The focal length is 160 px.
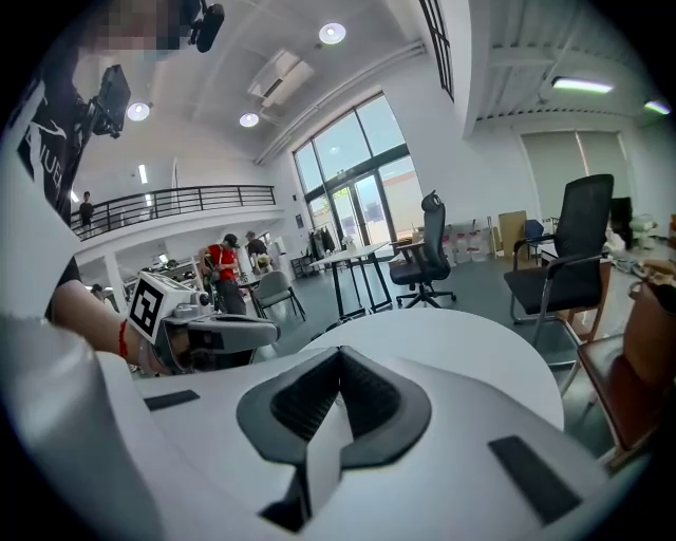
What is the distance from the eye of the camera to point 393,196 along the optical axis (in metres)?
3.77

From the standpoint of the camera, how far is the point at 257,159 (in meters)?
4.95

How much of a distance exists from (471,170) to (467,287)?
2.49 metres

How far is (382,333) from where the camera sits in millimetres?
395

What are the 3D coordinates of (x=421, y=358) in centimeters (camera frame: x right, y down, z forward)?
(16.5, 18.4, 27.9)

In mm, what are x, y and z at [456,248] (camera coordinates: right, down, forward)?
(2186, -367, 2605)

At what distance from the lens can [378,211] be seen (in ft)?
13.49

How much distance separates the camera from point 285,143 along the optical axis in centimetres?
447.5

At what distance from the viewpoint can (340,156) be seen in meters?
4.17

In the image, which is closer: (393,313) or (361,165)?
(393,313)

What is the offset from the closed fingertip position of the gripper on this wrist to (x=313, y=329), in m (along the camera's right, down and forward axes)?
(-0.336, 0.709, 1.802)

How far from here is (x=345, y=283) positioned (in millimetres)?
3432

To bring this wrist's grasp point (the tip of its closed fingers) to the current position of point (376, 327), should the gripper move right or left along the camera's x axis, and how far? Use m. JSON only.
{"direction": "right", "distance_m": 0.108}

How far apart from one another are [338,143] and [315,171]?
3.873ft

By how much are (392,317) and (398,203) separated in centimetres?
398.9

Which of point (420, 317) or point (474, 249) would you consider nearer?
point (420, 317)

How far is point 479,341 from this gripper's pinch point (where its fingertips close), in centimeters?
33.2

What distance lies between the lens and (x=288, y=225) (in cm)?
570.4

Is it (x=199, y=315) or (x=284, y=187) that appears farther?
(x=284, y=187)

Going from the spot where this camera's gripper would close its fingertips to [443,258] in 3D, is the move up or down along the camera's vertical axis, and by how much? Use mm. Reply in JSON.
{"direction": "up", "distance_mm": 146}

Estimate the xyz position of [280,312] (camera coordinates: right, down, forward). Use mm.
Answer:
(-1100, 804, 2759)

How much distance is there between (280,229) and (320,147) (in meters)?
3.35

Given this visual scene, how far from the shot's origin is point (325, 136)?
420.7cm

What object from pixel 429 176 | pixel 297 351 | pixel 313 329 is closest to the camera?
pixel 297 351

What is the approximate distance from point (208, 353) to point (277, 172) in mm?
6721

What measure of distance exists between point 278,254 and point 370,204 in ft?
12.08

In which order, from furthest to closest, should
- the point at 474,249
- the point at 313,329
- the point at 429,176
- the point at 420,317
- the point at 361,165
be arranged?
1. the point at 361,165
2. the point at 429,176
3. the point at 474,249
4. the point at 313,329
5. the point at 420,317
